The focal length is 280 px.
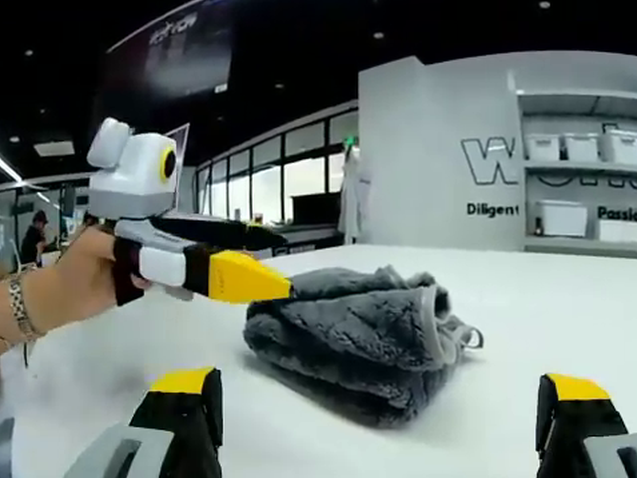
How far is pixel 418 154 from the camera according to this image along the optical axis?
2.66m

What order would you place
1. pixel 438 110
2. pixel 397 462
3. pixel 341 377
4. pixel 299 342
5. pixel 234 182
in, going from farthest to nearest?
1. pixel 234 182
2. pixel 438 110
3. pixel 299 342
4. pixel 341 377
5. pixel 397 462

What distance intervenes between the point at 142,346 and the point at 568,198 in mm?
2815

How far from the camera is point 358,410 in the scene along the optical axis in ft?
0.58

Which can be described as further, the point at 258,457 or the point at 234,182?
the point at 234,182

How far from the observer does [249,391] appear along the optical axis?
0.21 meters

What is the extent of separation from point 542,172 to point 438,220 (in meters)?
1.15

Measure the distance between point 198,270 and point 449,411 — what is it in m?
0.19

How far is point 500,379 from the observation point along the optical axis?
18.0cm

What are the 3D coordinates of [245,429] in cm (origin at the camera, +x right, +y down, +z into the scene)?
(-5.9, 13.2, 16.3)

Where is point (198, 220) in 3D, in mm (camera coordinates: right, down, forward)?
(-110, -17, 242)

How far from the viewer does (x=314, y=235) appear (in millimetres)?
2876

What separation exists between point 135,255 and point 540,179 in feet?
9.01

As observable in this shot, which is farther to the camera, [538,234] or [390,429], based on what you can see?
[538,234]

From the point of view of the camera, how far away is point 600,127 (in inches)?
55.15

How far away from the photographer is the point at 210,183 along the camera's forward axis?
6520 millimetres

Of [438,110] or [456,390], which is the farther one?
[438,110]

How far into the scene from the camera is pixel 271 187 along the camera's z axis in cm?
530.1

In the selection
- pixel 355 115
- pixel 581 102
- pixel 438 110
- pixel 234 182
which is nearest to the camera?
pixel 581 102

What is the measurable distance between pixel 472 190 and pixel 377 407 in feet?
8.82

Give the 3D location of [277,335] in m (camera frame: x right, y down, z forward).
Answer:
(-0.037, 0.081, 0.229)

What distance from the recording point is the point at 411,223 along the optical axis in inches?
110.42

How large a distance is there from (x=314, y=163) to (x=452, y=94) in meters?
2.56
